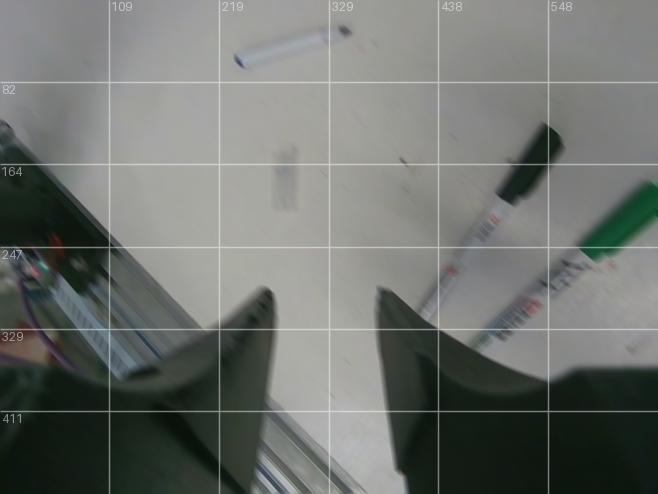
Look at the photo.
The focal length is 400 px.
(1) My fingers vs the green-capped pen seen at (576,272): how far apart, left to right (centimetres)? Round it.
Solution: right 12 cm
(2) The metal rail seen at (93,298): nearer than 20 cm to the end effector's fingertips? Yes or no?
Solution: no
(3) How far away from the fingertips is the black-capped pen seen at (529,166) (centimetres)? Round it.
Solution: 13 cm
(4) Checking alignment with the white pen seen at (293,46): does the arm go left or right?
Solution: left
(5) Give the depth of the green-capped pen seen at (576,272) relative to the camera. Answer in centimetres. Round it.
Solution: 20 cm
